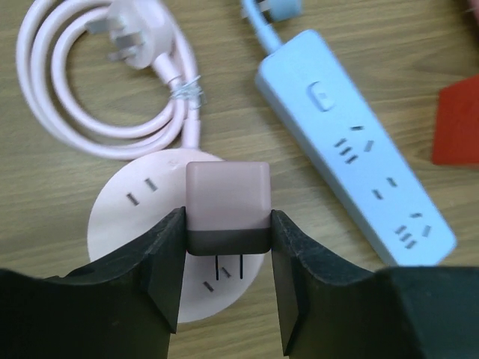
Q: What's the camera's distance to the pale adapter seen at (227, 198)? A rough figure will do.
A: 0.14 m.
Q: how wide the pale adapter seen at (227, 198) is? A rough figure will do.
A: 0.04 m.
